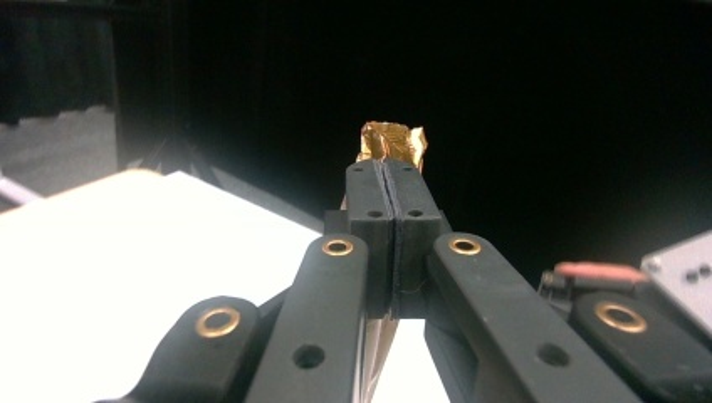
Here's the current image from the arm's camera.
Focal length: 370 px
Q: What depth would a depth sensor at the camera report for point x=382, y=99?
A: 1.25 meters.
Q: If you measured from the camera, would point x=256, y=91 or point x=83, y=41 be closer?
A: Point x=256, y=91.
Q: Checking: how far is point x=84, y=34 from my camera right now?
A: 1.98 meters.
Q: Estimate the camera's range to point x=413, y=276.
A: 0.09 meters.
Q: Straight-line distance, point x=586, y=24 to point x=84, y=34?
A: 2.38 meters.
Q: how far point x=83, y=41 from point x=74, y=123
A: 0.46 meters.
